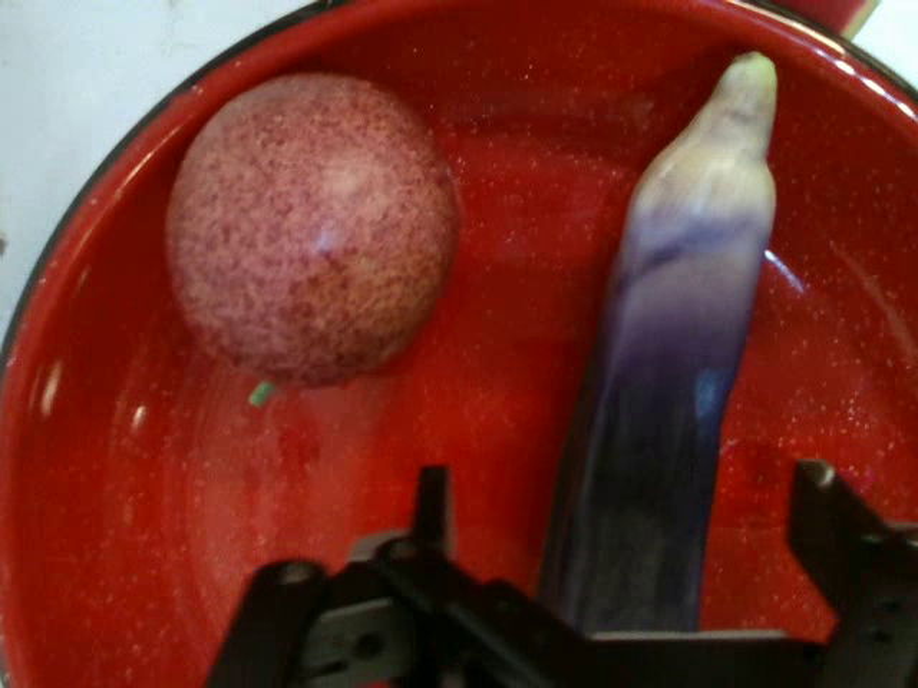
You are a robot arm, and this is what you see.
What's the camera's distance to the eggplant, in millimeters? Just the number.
184

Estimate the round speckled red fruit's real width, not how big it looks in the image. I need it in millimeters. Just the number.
58

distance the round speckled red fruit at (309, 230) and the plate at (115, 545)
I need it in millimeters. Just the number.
108

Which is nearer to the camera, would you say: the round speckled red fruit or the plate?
round speckled red fruit

